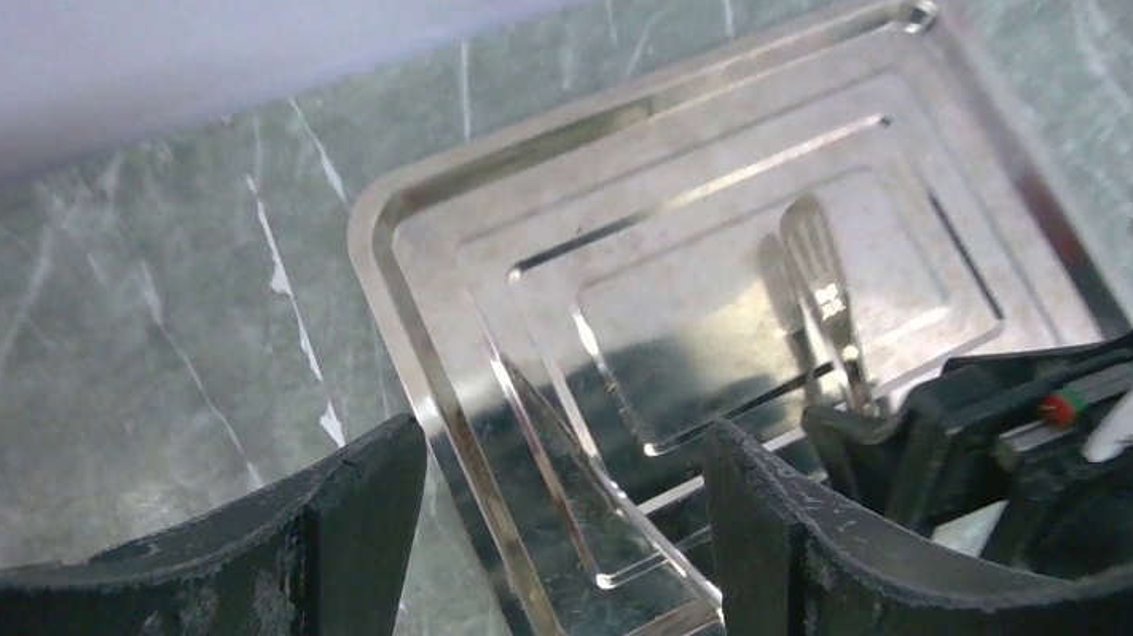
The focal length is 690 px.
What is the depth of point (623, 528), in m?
0.312
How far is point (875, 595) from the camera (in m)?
0.061
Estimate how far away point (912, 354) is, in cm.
33.8
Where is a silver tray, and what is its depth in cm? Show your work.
Location: (579, 294)
Endpoints: (441, 463), (1057, 191)
Apparent span = sqrt((1057 - 441)^2 + (463 - 191)^2) = 673 px
Physical span ≈ 34.6 cm
Depth = focal length * physical span / apparent span = 690 * 34.6 / 673 = 35.5 cm
